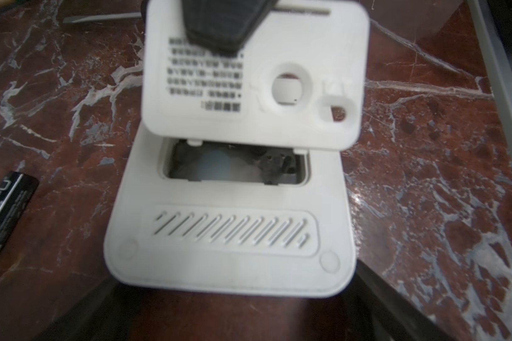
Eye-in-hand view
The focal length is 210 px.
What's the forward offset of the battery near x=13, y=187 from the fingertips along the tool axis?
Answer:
The battery near x=13, y=187: 28 millimetres.
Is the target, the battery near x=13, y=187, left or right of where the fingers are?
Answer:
Left, that's it.
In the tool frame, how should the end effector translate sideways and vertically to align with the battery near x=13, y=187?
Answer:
Shift 118 millimetres to the left and 22 millimetres up.
